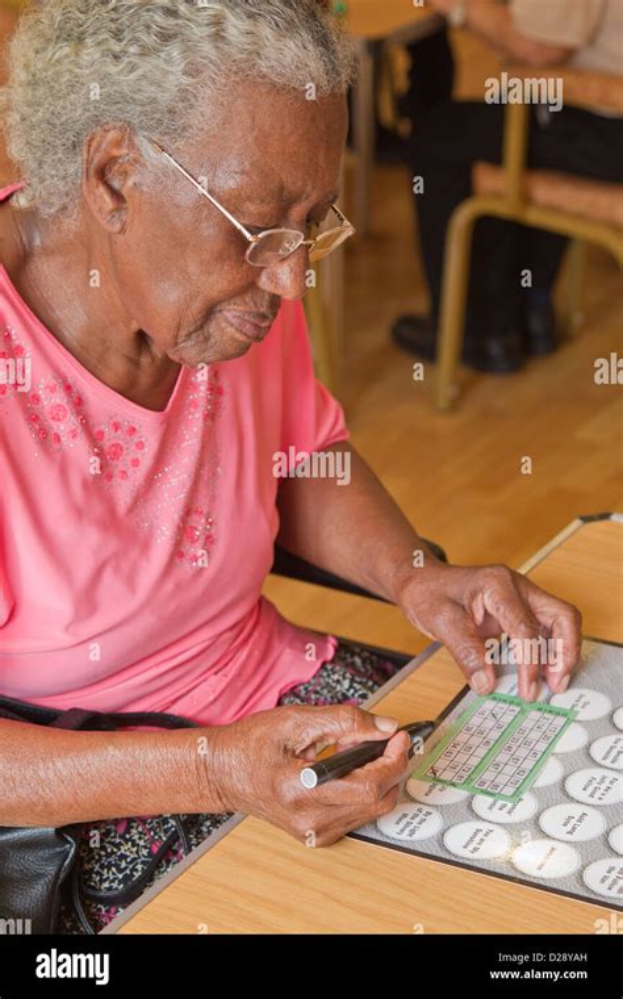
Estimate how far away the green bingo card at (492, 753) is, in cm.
196.3
